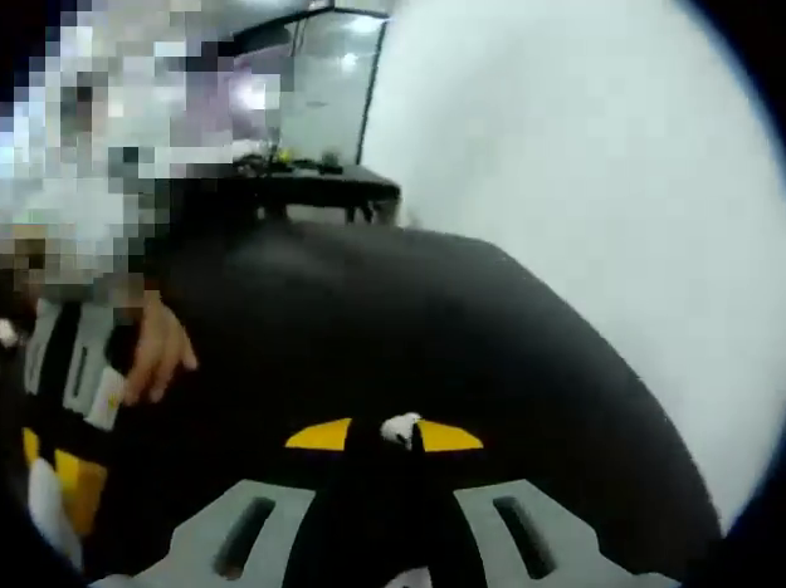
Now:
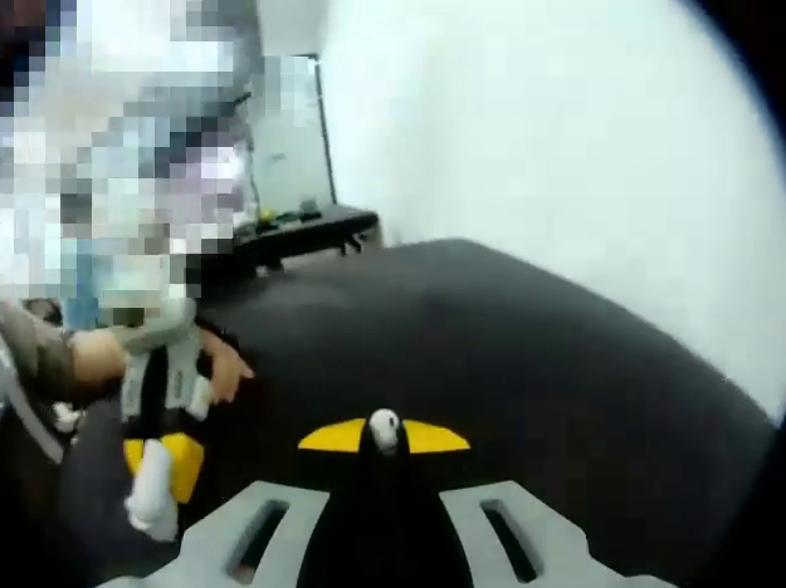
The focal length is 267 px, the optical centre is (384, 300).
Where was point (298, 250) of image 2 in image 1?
[307, 201]
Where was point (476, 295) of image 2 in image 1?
[510, 327]
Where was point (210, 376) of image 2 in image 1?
[131, 367]
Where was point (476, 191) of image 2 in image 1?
[525, 199]
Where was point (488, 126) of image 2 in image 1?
[564, 136]
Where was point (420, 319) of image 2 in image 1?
[442, 344]
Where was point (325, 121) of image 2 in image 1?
[373, 81]
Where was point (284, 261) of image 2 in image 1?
[289, 209]
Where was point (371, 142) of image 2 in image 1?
[417, 113]
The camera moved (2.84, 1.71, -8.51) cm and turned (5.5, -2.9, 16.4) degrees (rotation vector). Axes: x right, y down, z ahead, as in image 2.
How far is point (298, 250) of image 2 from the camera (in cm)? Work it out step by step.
Same point in image 1: (307, 201)
Lens distortion: too large to triangulate
Estimated depth ≈ 112.3 cm
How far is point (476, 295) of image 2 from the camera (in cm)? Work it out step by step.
Same point in image 1: (510, 327)
Lens distortion: too large to triangulate
Estimated depth ≈ 31.9 cm
